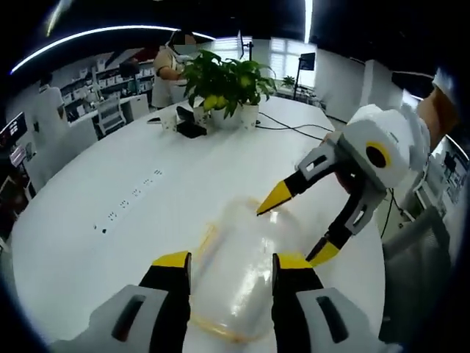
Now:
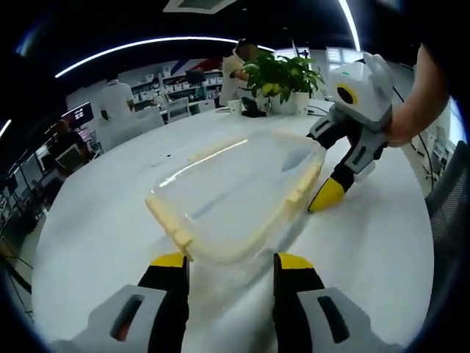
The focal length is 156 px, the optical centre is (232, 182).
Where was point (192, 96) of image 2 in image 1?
[124, 90]
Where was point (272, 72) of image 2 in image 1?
[217, 80]
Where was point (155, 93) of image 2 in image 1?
[88, 90]
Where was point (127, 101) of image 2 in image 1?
[57, 109]
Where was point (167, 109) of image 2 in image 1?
[98, 110]
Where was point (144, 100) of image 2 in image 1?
[76, 99]
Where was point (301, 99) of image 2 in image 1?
[249, 113]
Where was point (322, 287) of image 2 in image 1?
on the gripper
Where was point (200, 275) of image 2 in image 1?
out of view
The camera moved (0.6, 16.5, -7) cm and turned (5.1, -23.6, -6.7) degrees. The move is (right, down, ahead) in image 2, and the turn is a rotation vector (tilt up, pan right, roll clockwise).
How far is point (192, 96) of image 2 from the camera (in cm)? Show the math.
Match in image 1: (124, 90)
Lens distortion: too large to triangulate
Depth: about 418.9 cm
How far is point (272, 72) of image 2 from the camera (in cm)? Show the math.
Match in image 1: (217, 80)
Lens distortion: too large to triangulate
Depth: about 52.2 cm
